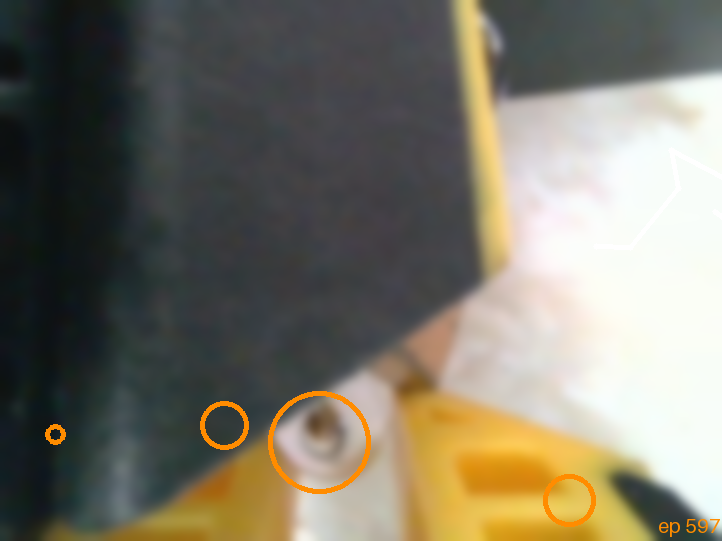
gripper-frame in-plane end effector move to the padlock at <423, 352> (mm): right 10, up 19
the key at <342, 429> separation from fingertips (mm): 17
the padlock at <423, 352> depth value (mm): 78
